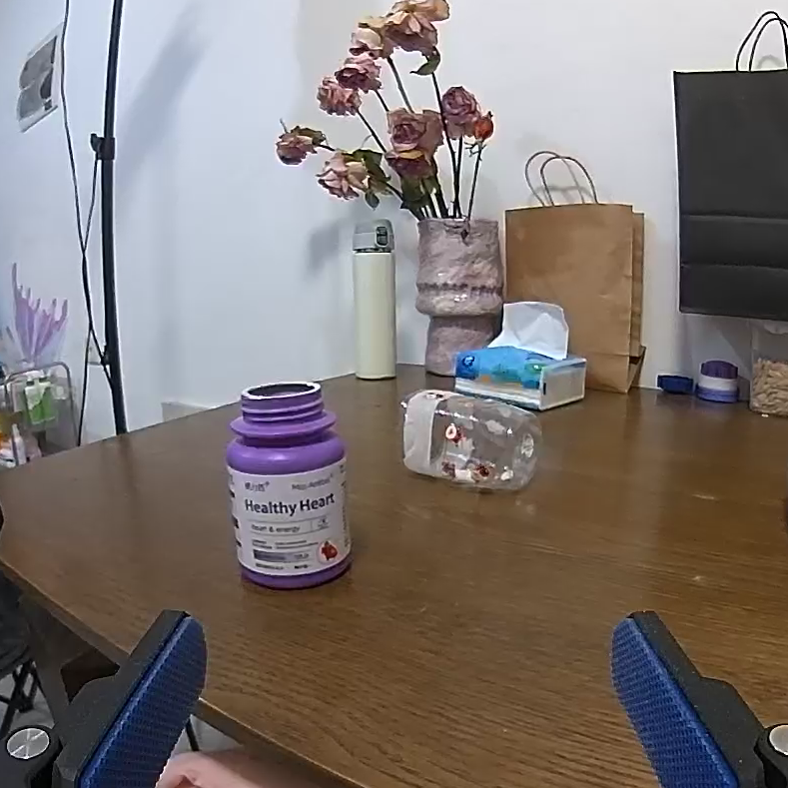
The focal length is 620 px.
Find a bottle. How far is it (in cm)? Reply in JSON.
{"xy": [459, 439], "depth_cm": 44.2}
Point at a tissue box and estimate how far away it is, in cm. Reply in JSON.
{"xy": [531, 381], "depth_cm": 68.7}
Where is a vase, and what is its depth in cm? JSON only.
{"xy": [459, 255], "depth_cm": 85.5}
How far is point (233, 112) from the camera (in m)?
1.177
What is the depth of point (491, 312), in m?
0.891
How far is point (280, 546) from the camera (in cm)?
30.0
